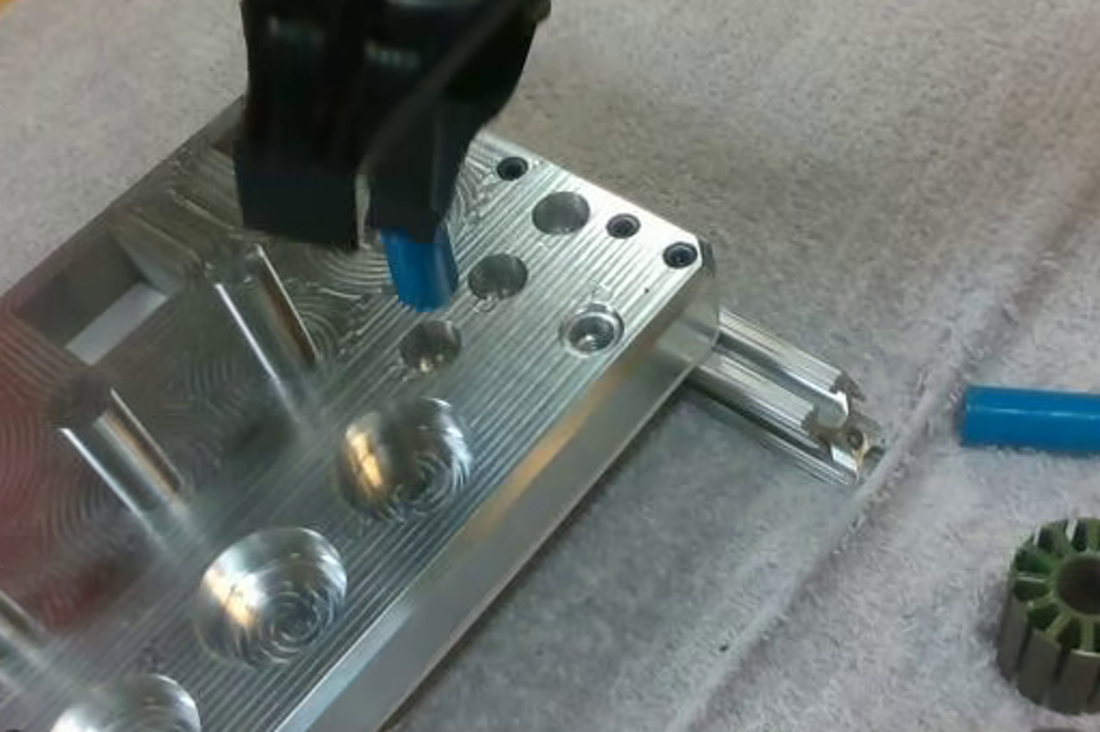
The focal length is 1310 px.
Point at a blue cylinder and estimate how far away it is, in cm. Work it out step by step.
Pixel: (1006, 416)
Edges: (1073, 451), (1078, 395)
Size in pixels = √((1078 - 1073)² + (451 - 395)²) = 56 px
Physical size ≈ 1.7 cm
Distance = focal length · physical size / size in pixels = 1310 · 1.7 / 56 = 39.8 cm
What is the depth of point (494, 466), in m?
0.36
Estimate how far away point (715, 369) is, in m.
0.41
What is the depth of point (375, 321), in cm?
39.6
